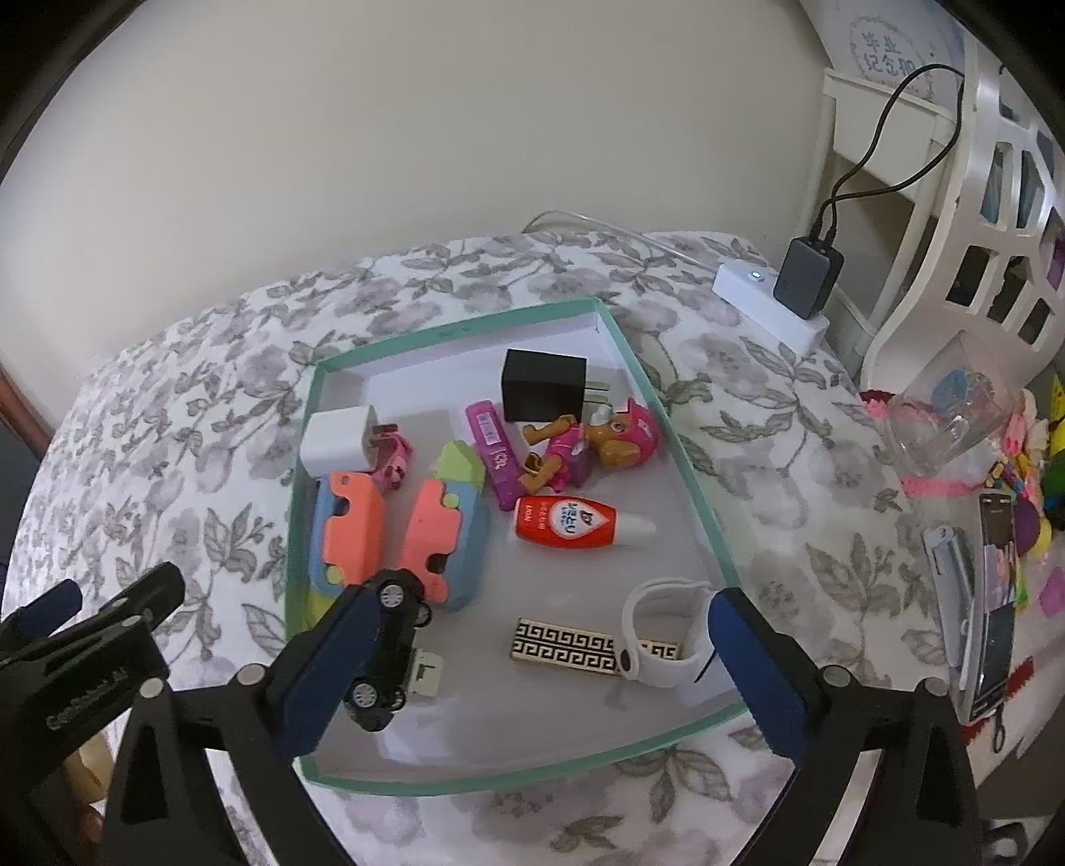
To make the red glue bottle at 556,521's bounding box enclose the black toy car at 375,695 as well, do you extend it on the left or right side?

left

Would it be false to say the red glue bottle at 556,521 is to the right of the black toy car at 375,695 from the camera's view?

no

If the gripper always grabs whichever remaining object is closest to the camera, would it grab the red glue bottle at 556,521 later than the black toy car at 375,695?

yes

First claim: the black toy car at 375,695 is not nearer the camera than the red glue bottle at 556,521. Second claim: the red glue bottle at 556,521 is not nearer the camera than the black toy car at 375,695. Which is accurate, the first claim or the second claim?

the second claim

